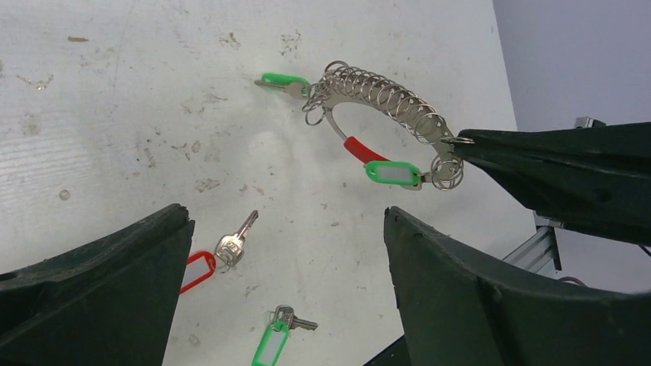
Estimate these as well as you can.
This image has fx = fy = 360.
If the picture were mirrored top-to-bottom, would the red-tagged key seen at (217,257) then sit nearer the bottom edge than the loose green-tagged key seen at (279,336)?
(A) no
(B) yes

B

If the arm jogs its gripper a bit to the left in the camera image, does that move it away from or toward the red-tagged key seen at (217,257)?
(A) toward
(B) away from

A

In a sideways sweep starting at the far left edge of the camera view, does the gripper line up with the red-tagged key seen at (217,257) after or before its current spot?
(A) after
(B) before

B

